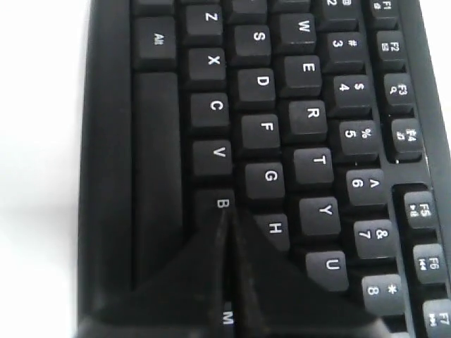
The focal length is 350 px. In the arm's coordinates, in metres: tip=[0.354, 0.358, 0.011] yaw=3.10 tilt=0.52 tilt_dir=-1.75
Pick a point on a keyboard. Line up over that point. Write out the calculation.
Keyboard: at (292, 112)
Going straight down, the gripper lands at: (228, 251)
Offset right in the picture ≈ 0.025 m
Offset up in the picture ≈ 0.052 m
Picture right, in the arm's axes = (cos(yaw), sin(yaw)) = (cos(3.10), sin(3.10)) = (-0.999, 0.042)
Picture up, in the arm's axes = (-sin(yaw), cos(yaw)) = (-0.042, -0.999)
Move = offset right * picture right + offset up * picture up = 0.025 * (-0.999, 0.042) + 0.052 * (-0.042, -0.999) = (-0.027, -0.051) m
Target = tip + move = (0.354, 0.358) + (-0.027, -0.051) = (0.327, 0.307) m
Length of the move = sqrt((-0.027)^2 + (-0.051)^2) = 0.058 m
Lined up before the move (within 0.02 m)? 0.058 >= 0.02, so no
